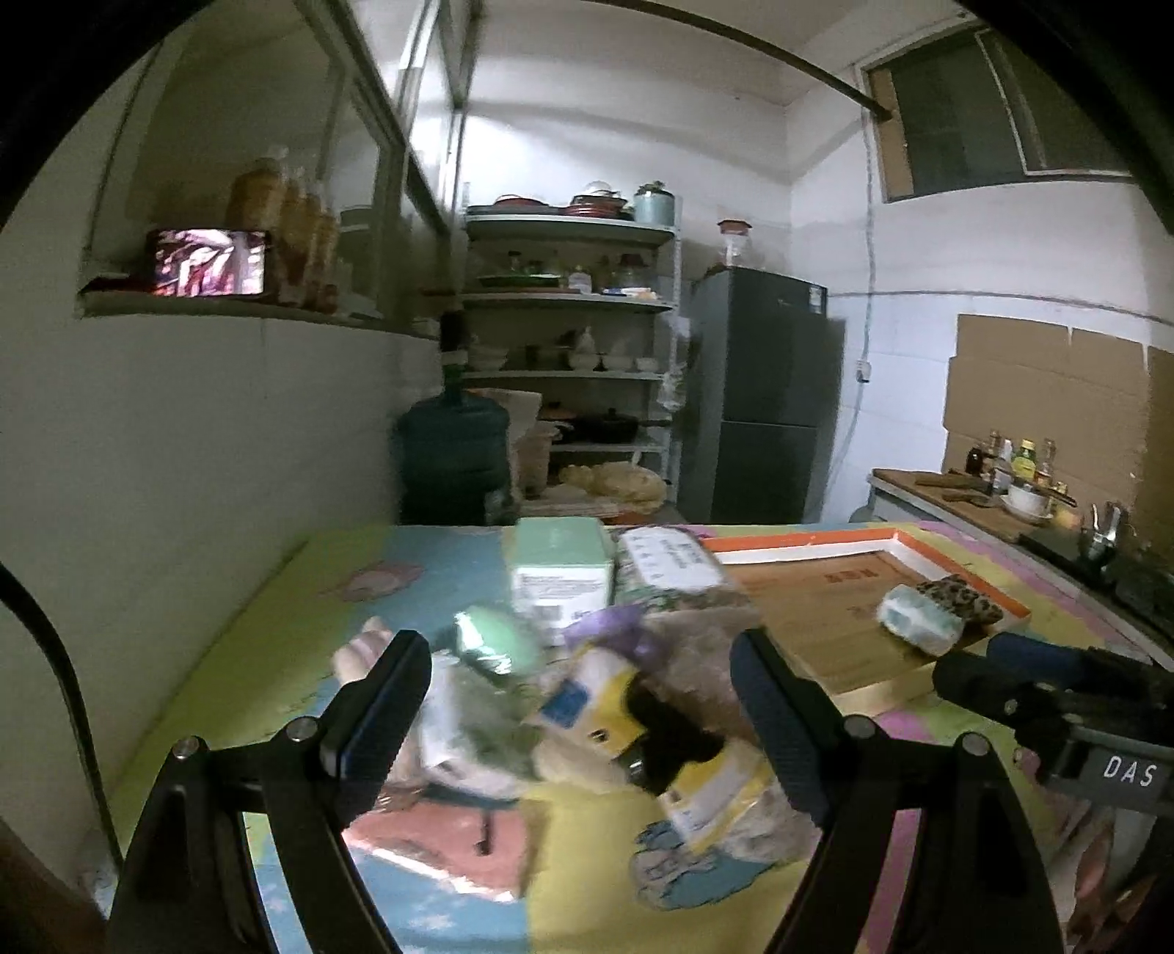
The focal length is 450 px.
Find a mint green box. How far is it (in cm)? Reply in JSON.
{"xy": [562, 569], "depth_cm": 28.9}
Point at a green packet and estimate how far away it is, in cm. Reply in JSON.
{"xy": [500, 639], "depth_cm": 26.5}
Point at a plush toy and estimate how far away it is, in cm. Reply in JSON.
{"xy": [632, 705], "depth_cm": 17.8}
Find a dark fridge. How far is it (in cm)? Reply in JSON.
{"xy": [764, 397], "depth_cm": 193.4}
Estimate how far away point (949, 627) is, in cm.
26.1
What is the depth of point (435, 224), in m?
1.714
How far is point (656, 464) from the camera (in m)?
2.187
